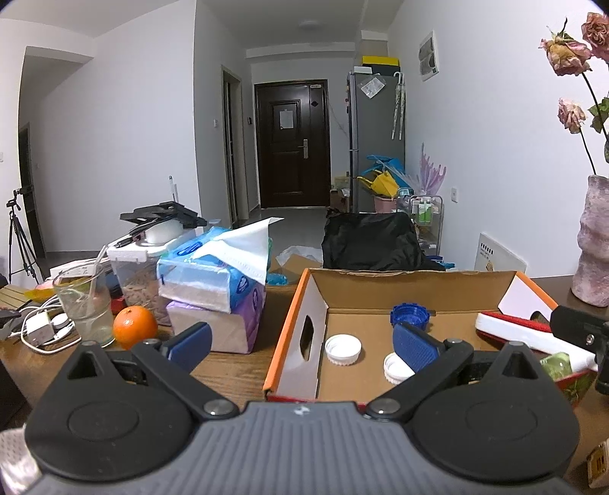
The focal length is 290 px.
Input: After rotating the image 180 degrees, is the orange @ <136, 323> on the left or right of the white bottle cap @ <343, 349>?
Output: right
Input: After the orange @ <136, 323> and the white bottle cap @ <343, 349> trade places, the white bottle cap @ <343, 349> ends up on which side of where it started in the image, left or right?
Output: left
